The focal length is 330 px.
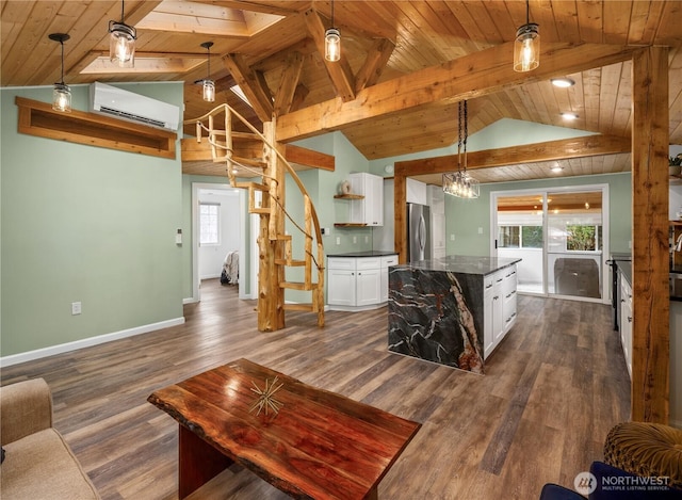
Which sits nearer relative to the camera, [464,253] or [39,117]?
[39,117]

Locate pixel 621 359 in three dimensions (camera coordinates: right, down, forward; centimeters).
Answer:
(283, 110, 336)

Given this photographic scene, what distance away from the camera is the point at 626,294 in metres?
2.98

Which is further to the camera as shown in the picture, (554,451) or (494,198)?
(494,198)

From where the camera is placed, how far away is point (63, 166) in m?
3.56

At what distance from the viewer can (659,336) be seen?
202 centimetres

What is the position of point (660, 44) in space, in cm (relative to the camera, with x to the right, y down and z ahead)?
(193, -124, 202)

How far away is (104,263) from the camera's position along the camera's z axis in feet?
12.8

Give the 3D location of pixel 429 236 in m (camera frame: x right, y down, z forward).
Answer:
(1.85, -0.29, 6.94)

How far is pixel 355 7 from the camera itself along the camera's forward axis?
3016 mm

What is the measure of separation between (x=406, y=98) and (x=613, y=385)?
310 centimetres

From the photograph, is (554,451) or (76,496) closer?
(76,496)

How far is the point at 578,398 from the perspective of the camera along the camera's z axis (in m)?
2.61

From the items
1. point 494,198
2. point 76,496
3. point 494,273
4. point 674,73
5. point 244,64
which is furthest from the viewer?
point 494,198

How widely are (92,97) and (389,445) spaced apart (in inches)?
176

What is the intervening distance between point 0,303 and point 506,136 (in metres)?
6.67

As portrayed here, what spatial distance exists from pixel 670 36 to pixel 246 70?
3.89 meters

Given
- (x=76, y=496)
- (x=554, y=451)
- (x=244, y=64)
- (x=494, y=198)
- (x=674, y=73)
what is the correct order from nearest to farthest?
1. (x=76, y=496)
2. (x=554, y=451)
3. (x=674, y=73)
4. (x=244, y=64)
5. (x=494, y=198)

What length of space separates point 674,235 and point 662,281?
2575mm

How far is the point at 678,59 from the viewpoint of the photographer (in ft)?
7.45

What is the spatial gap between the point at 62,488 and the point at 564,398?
3080 mm

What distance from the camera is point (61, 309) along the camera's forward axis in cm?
357

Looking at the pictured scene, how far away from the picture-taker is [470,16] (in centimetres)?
239
